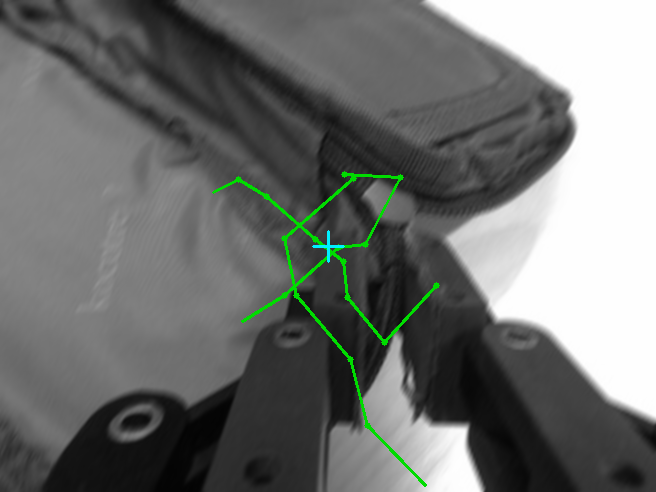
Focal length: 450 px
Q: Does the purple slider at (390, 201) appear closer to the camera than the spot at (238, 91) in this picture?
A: yes
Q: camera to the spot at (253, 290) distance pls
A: The depth is 12 cm.
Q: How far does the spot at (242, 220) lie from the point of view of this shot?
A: 14 cm, roughly.
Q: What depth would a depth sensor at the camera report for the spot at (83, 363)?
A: It's 11 cm away.
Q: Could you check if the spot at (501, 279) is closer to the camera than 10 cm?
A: no
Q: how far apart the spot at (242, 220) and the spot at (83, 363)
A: Just about 6 cm.
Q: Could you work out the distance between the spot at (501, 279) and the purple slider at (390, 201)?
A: Straight line: 6 cm.
